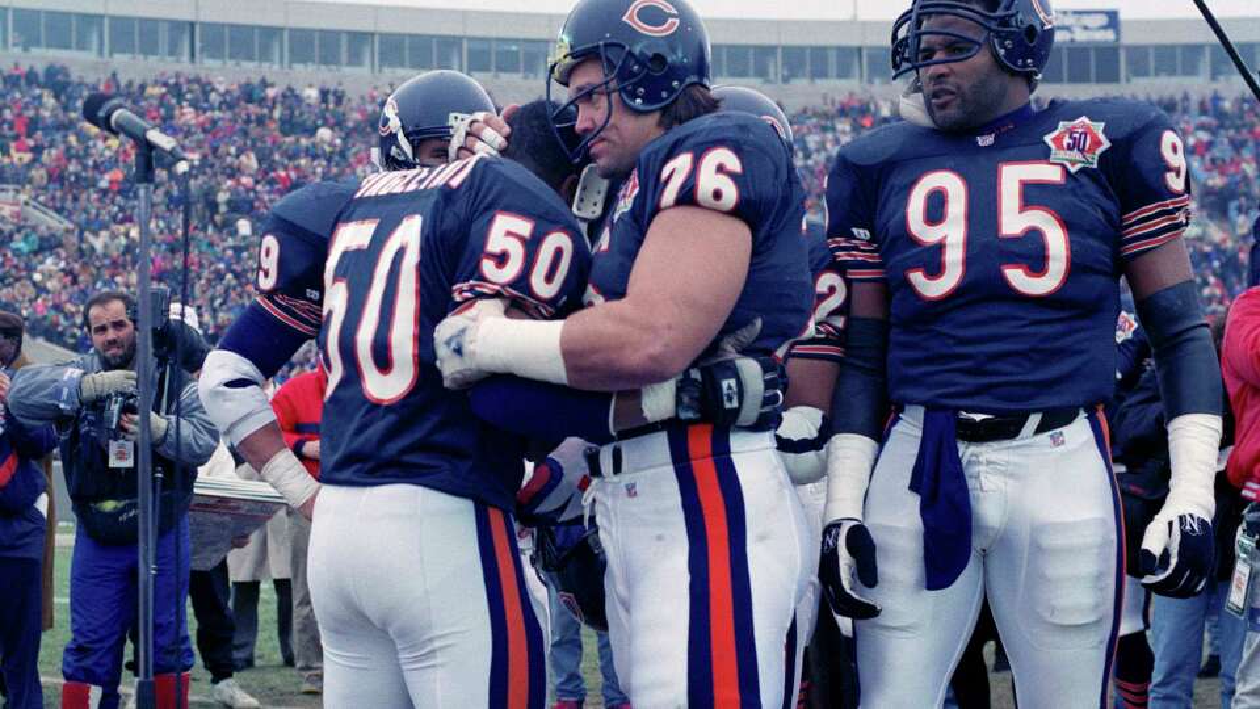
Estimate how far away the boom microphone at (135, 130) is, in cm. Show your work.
Edges: (83, 101), (190, 161)
Real span across the view ≈ 42.7 cm
Span in pixels = √((190 − 83)² + (161 − 101)²) = 123 px
Focal length ≈ 1660 px
Distance = focal length × real span / span in pixels = 1660 × 42.7 / 123 = 576.3 cm
